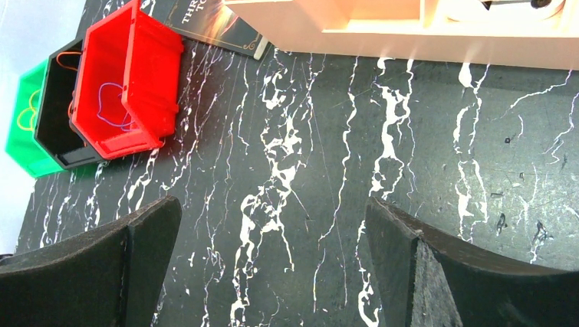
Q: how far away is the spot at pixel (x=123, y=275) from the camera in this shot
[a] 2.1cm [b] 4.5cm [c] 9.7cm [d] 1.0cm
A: c
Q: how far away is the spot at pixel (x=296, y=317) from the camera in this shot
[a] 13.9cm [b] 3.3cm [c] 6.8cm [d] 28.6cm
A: d
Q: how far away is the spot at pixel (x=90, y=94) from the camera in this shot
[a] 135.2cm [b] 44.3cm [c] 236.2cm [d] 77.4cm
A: b
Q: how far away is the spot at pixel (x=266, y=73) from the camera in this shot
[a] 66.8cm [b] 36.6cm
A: b
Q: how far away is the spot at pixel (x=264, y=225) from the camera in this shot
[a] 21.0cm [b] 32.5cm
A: b
